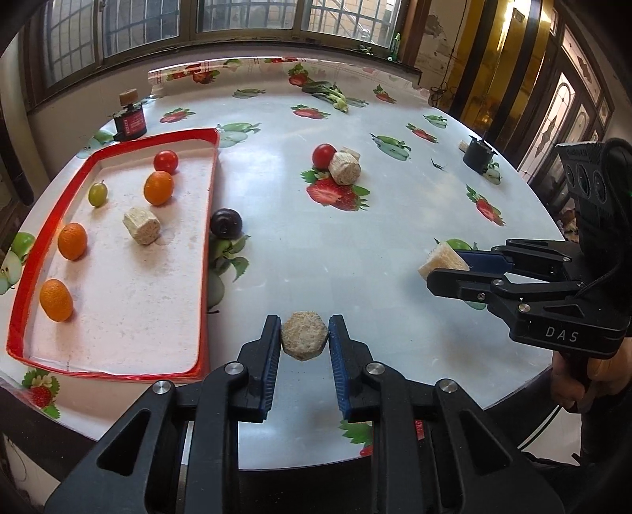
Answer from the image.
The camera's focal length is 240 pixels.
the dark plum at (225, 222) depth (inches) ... 7.5
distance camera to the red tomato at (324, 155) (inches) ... 10.5
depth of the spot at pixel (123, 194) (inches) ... 8.7
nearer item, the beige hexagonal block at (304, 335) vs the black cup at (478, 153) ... beige hexagonal block
